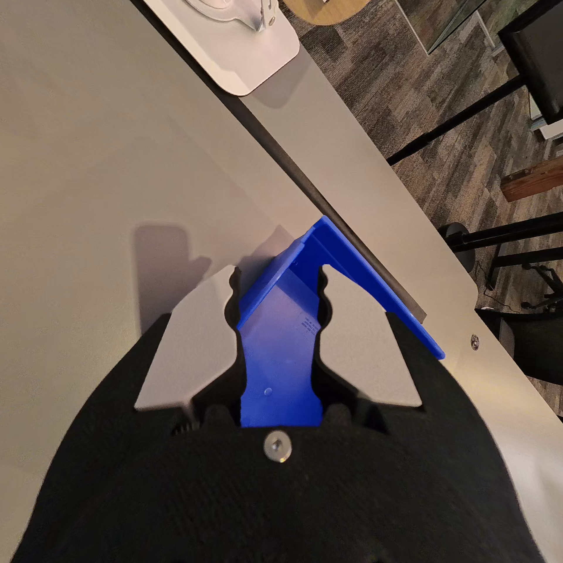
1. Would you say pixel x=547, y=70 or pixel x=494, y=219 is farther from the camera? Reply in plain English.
Pixel x=494, y=219, by depth.
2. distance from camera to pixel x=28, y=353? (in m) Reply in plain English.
It's 0.2 meters away.
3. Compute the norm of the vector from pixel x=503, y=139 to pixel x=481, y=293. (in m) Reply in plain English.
roughly 1.7 meters
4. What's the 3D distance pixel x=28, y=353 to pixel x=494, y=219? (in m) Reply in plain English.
Estimated: 2.9 meters.
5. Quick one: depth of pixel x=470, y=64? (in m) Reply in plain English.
It's roughly 2.2 meters from the lens.
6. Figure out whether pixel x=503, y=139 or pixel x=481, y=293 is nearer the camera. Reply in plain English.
Pixel x=481, y=293 is closer.
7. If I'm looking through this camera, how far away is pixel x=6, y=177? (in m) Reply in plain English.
Roughly 0.2 meters.
